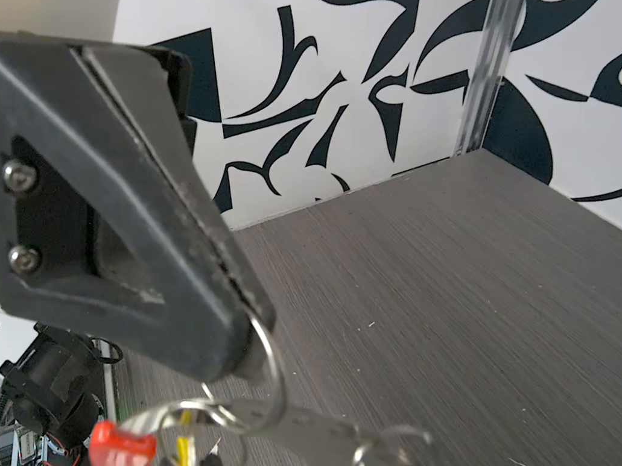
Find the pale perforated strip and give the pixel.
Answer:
(315, 457)

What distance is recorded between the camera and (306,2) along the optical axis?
0.615 m

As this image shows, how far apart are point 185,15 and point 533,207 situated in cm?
58.1

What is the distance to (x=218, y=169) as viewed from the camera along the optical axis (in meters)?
0.693

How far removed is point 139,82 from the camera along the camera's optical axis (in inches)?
3.56

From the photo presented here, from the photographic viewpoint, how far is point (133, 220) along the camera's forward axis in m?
0.067

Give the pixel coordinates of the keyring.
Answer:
(270, 361)

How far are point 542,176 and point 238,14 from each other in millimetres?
563

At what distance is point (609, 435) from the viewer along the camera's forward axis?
48.2 centimetres

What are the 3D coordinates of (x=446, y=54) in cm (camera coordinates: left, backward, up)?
(-21.0, -79.2, 28.2)

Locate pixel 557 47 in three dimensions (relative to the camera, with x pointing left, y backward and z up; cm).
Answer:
(-34.1, -74.4, 25.5)

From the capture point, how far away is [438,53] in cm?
78.2

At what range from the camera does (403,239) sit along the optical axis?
26.84 inches

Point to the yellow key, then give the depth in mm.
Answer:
(186, 451), 84 mm

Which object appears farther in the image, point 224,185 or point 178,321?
point 224,185

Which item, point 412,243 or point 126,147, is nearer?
point 126,147

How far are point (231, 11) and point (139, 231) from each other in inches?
22.95

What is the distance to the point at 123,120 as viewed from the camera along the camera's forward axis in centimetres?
7.7

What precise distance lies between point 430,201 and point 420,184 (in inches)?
1.80

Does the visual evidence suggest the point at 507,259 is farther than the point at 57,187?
Yes
